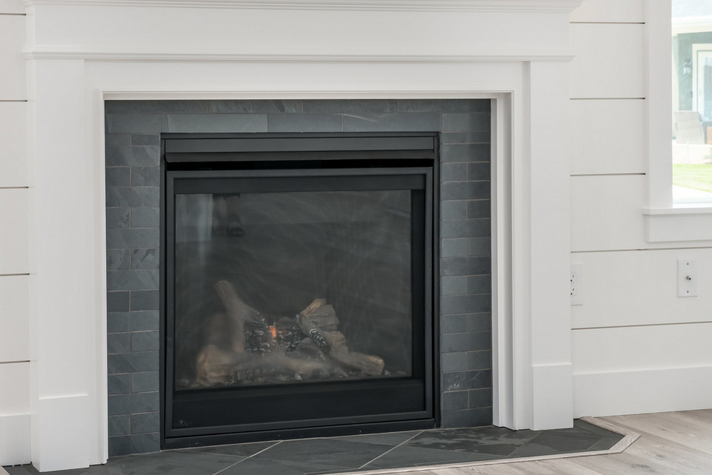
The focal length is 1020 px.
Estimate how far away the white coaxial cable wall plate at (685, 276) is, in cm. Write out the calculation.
Edge pixels: (687, 260), (687, 297)
Actual size ≈ 11.8 cm
Size in pixels = 297 - 260 = 37 px
Depth = focal length × actual size / size in pixels = 1020 × 11.8 / 37 = 325.3 cm
